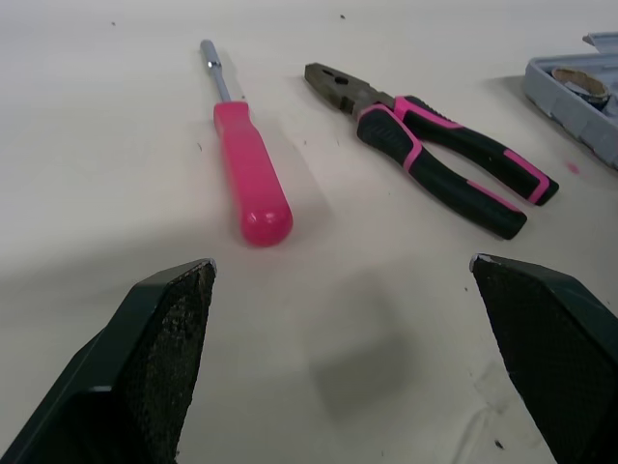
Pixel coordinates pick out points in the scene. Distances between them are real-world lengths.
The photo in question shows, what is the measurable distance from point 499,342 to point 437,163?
0.107 m

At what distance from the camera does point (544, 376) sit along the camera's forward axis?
0.073 m

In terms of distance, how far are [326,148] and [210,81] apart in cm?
8.2

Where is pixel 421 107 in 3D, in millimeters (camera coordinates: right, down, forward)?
(59, -70, 204)

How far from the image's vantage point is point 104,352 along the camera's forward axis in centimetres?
6.0

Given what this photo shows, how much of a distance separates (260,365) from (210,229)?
0.186ft

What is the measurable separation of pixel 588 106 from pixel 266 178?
20.4cm

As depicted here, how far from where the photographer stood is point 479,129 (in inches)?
8.80

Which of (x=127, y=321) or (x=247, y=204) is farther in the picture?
(x=247, y=204)

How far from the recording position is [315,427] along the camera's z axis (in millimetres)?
113

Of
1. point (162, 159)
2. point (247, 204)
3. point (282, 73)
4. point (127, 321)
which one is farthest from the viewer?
point (282, 73)

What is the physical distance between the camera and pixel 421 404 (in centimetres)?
12.2

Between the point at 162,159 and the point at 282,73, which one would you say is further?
the point at 282,73

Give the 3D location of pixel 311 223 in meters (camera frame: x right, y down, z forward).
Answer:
(-0.001, -0.005, 0.160)

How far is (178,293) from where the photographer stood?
7.8 cm

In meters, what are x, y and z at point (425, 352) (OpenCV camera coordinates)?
(0.040, 0.041, 0.133)

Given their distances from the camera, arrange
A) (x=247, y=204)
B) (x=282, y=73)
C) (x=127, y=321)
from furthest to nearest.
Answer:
(x=282, y=73)
(x=247, y=204)
(x=127, y=321)

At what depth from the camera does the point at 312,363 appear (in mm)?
125

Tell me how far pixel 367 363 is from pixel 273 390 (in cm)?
3.3

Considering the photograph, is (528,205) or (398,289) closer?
(398,289)

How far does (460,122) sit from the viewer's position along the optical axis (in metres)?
0.225

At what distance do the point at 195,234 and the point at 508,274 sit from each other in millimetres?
108

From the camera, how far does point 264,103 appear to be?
209 mm
